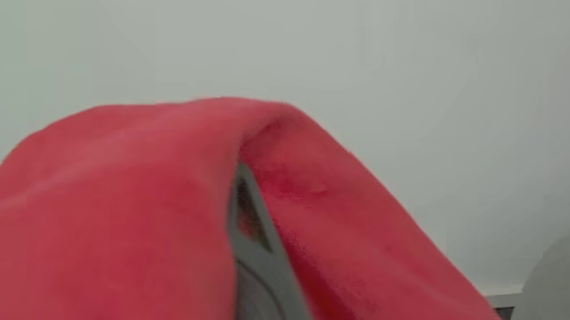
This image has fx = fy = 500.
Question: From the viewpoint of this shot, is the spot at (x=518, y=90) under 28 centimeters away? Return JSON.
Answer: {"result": false}

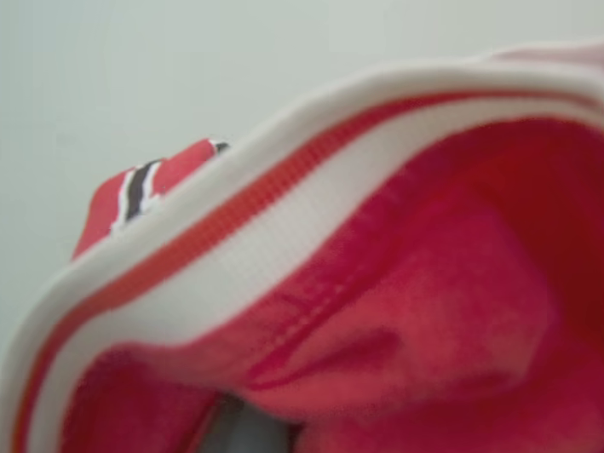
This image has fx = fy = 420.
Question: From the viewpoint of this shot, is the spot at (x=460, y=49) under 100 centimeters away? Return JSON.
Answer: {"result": true}

